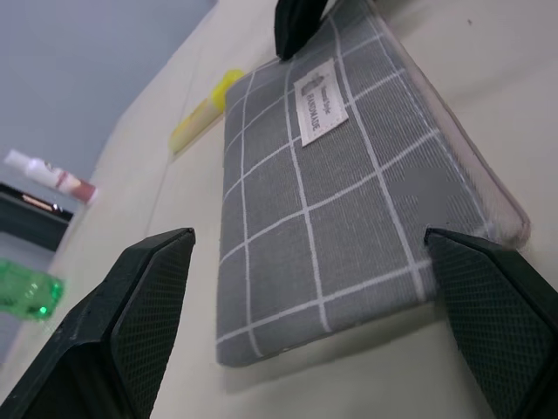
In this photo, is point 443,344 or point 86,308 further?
point 443,344

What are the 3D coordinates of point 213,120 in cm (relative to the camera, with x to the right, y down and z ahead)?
(-6.6, -9.2, 34.2)

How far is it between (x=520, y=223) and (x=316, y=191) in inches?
2.94

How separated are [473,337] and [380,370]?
0.04m

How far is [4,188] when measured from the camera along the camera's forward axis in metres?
0.80

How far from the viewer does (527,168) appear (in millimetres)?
104

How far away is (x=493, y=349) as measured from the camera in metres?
0.07

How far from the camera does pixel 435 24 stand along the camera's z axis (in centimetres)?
16.6

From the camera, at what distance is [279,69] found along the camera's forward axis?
9.05 inches

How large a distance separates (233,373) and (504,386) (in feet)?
0.38

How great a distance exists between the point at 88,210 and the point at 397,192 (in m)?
0.60

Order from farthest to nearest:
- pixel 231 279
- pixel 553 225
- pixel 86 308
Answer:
pixel 231 279 → pixel 553 225 → pixel 86 308

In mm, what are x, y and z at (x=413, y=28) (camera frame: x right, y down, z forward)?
(70, -96, 177)

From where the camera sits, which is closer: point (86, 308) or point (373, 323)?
point (86, 308)

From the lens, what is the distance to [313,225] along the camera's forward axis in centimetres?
14.1

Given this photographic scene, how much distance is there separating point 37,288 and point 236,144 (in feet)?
1.26

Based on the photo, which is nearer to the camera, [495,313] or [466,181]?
[495,313]

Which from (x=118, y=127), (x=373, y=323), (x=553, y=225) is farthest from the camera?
(x=118, y=127)

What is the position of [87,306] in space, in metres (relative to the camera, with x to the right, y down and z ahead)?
(-0.035, 0.017, 0.061)

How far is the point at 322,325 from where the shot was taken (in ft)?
0.40

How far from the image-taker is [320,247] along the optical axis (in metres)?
0.13

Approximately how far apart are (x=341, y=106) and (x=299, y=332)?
4.02 inches

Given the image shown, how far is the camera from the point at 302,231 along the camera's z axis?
0.468 ft
